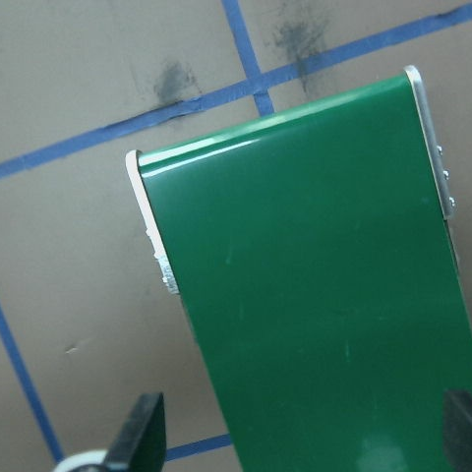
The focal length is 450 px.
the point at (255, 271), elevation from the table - 72 mm
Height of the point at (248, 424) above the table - 73 mm
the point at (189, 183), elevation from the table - 72 mm
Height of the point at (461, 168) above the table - 0 mm
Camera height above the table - 316 mm
